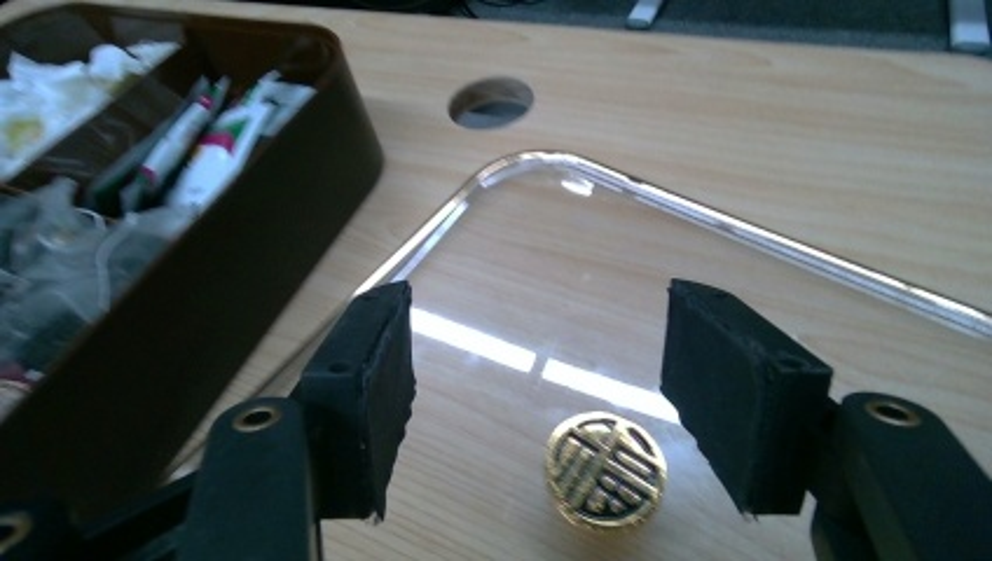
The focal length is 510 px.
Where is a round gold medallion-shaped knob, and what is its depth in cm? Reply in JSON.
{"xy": [607, 473], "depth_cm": 15.1}
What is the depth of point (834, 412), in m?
0.069
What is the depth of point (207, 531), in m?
0.049
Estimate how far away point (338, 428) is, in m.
0.070
